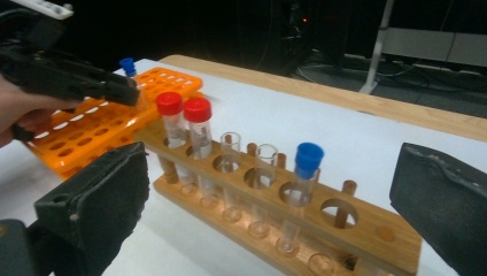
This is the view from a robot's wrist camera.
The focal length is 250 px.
The blue cap @ (x=310, y=154) wider than 1 inch? Answer: no
Must the orange rack @ (x=89, y=131) go left or right to be in the horizontal centre of the picture? Answer: right
Taking the blue cap @ (x=310, y=154) as the reference point, is the orange rack @ (x=89, y=131) to the right or to the left in the picture? Answer: left
Would a 1.8 inches gap between the fingers be wide enough for the red cap @ (x=196, y=105)? Answer: yes
Which horizontal direction does the red cap @ (x=196, y=105) take toward the orange rack @ (x=89, y=131) in this image, right or left? Answer: left
To drag the blue cap @ (x=310, y=154) across to the red cap @ (x=196, y=105), does it go up or down in the image? Answer: up
Relative to the orange rack @ (x=89, y=131), is the red cap @ (x=196, y=105) closer to or farther from the camera? Answer: closer
The blue cap @ (x=310, y=154) stays put while the orange rack @ (x=89, y=131) is moved to it. Is that move closer to the camera or farther from the camera? Answer: closer
